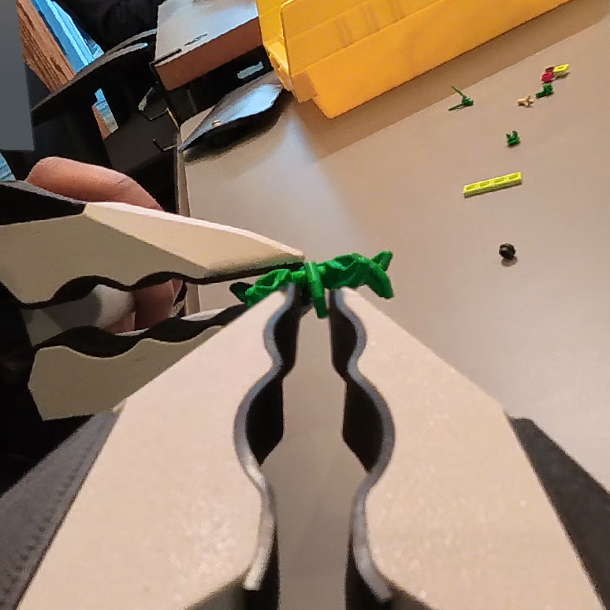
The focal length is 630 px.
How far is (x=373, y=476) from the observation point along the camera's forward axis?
0.09 meters

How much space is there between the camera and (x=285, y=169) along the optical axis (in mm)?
533

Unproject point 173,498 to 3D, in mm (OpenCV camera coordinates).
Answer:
(-16, 25, 79)

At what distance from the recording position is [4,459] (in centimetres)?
26.0

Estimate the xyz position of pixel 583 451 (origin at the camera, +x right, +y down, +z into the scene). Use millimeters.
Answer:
(90, 48, 199)

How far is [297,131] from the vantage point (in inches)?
23.73

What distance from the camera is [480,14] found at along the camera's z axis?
0.56m

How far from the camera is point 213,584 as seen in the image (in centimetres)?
6.8

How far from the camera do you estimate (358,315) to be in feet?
0.39

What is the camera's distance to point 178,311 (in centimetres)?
38.2

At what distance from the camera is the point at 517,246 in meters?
0.31
